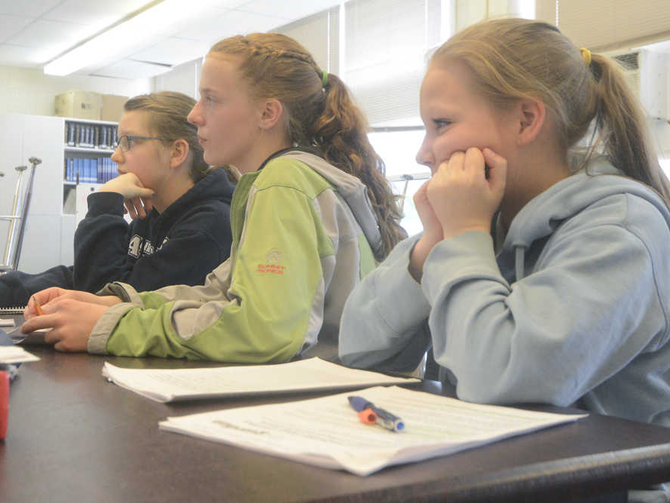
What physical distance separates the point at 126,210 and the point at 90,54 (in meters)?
5.66

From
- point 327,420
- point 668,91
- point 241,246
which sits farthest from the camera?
point 668,91

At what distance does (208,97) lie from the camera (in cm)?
155

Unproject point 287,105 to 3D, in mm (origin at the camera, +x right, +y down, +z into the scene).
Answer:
(-97, -299, 1547)

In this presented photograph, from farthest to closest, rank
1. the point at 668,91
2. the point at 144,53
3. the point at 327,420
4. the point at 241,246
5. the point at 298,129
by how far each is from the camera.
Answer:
the point at 144,53 → the point at 668,91 → the point at 298,129 → the point at 241,246 → the point at 327,420

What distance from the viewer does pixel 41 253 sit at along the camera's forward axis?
6.95 m

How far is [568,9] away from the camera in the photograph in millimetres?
4199

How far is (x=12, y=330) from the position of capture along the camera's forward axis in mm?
1199

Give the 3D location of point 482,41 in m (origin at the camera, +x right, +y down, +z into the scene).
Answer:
(0.19, -0.28, 0.99)

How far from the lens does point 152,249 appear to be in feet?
6.00

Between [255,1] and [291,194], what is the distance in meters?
4.82

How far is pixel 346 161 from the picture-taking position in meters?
1.50

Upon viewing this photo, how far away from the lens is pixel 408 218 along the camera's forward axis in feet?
17.9

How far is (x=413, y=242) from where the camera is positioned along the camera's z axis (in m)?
1.02

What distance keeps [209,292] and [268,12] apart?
4947 millimetres

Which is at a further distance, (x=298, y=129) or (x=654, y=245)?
(x=298, y=129)

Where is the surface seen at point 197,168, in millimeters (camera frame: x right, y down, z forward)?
(-363, -219, 1993)

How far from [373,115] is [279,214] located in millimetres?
4607

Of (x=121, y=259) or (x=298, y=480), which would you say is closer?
(x=298, y=480)

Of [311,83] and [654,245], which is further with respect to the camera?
[311,83]

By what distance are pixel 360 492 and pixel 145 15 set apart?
6083mm

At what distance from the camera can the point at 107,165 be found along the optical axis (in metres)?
7.42

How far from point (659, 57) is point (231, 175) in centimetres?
276
